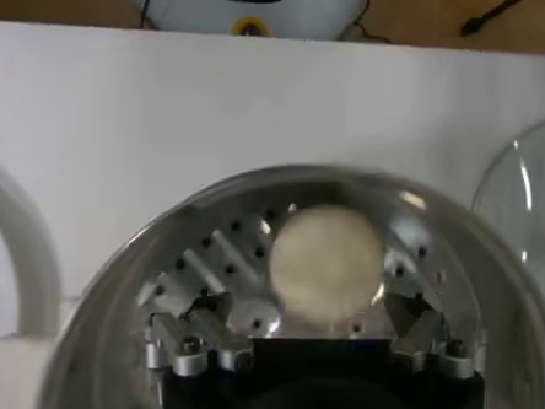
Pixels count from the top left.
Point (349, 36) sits 39.5 inches from the camera.
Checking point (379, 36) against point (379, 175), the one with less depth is point (379, 175).
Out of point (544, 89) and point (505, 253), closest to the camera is point (505, 253).
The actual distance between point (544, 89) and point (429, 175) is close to 6.7 inches.
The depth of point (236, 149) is 16.4 inches.
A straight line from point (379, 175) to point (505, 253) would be 3.4 inches long.
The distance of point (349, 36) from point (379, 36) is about 8.9 inches.
